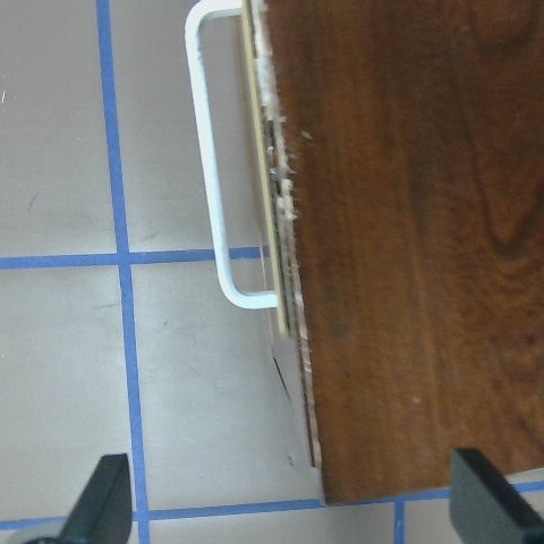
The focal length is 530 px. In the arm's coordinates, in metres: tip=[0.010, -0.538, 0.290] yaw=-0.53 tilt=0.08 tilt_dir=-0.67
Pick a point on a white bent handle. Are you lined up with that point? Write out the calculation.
White bent handle: pixel (263, 299)
Where the gripper would land: (236, 298)
Error right in the image ≈ 0.008 m
Error up in the image ≈ 0.027 m
Image right, in the arm's axes = (cos(yaw), sin(yaw)) = (cos(-0.53), sin(-0.53)) = (0.863, -0.506)
Image up, in the arm's axes = (-sin(yaw), cos(yaw)) = (0.506, 0.863)
Move = error right · image right + error up · image up = 0.008 · (0.863, -0.506) + 0.027 · (0.506, 0.863) = (0.021, 0.019) m
Target = tip + move = (0.010, -0.538) + (0.021, 0.019) = (0.031, -0.519) m
Distance to move = √(0.021² + 0.019²) = 0.028 m
Lined up (within 0.02 m)? 0.028 ≥ 0.02, so no
